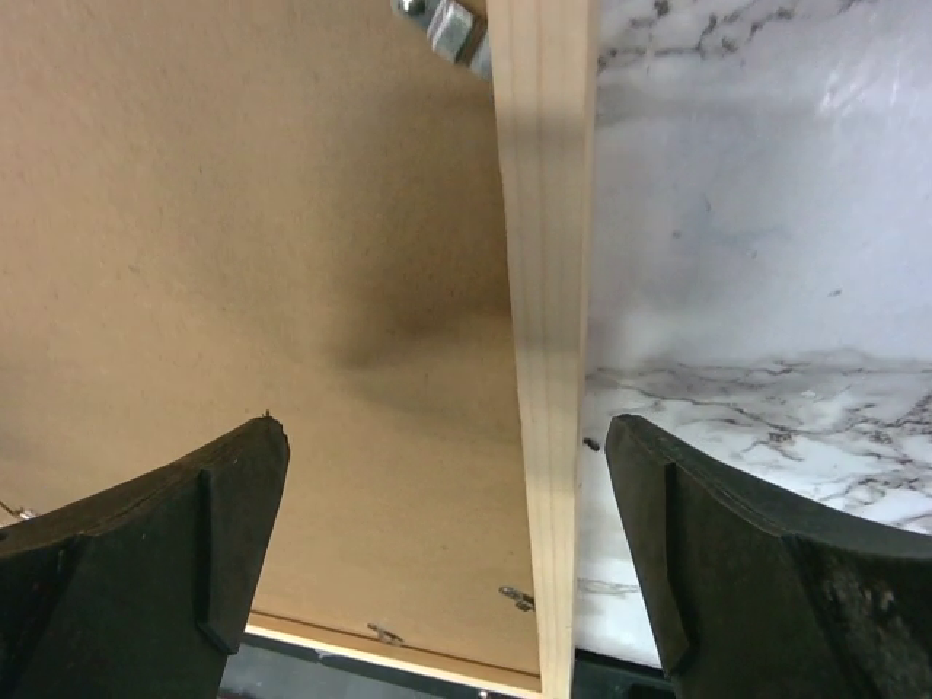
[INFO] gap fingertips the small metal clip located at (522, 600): 0.131 meters
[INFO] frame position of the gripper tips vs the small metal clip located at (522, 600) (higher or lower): higher
